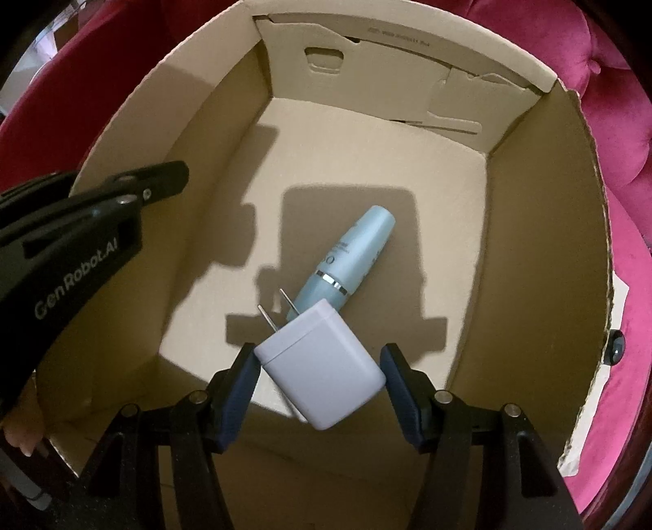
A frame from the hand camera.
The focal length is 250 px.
**is the spot at (532, 223) nearer to camera compared to the spot at (317, 127)**
yes

**Point to a blue bottle.**
(351, 257)

**Find the distance between the spot at (319, 196) and the camera. Report lengths in metres. Reply in plain English.**
Around 0.169 metres.

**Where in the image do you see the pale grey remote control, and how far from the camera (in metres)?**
I can't find the pale grey remote control in this picture.

